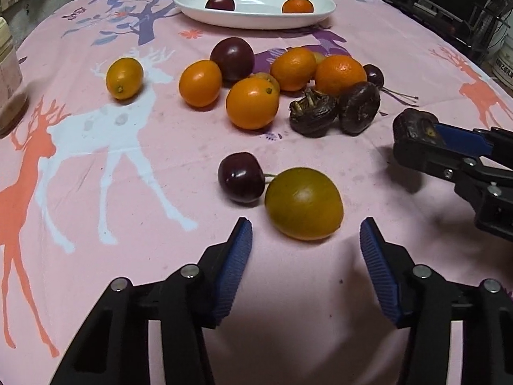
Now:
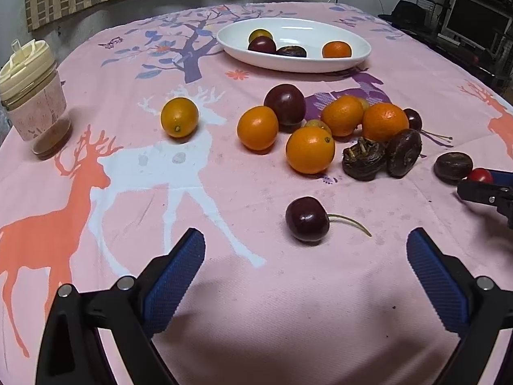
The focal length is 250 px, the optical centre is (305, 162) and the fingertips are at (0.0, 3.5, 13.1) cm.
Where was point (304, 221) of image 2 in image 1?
[236, 178]
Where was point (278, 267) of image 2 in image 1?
[210, 232]
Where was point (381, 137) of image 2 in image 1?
[333, 90]
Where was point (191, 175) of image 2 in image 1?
[130, 136]
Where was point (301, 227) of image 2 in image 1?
[233, 185]
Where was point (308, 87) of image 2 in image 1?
[262, 44]
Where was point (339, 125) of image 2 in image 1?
[287, 77]
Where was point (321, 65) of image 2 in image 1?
[279, 21]
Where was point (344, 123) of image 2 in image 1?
[293, 75]
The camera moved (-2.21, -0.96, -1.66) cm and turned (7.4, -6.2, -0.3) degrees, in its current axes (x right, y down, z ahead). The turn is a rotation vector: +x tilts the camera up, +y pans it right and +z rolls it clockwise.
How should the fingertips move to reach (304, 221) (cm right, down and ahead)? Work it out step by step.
Match in image 1: (236, 178)
Lens distortion: small
With the camera's turn undone = (236, 178) rotated by (-7.4, 6.2, 0.3) degrees = (263, 210)
Shift in x = 263 - 304 = -41 px
Pixels from centre = 263 - 305 = -42 px
Depth = (focal length * move right - pixels from centre * move ahead) / shift = (250 * (-2.21) - (-42) * (-1.66)) / (-41) = (-552.5 - 69.72) / (-41) = -622.22 / (-41) = 15.2 cm
Right of the camera = (x - centre x) * depth / focal length = (304 - 305) * 15.2 / 250 = -0.1 cm
Down from the camera = (y - centre y) * depth / focal length = (221 - 162) * 15.2 / 250 = 3.6 cm
From the fingertips = (right, down, depth) - fingertips = (-0.1, 3.6, 15.2) - (0.0, 3.5, 13.1) = (-0.1, 0.1, 2.1) cm
Would the fingertips close on that exact spot? no
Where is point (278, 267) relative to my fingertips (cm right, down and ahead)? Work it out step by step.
Match in image 1: (210, 232)
Lens distortion: too large to triangulate
Depth by eye: about 14.1 cm
Right of the camera: about -1.6 cm
Down from the camera: about 6.4 cm
From the fingertips = (right, down, depth) - fingertips = (-1.6, 6.4, 14.1) - (0.0, 3.5, 13.1) = (-1.6, 2.9, 1.0) cm
Would the fingertips close on that exact spot? no
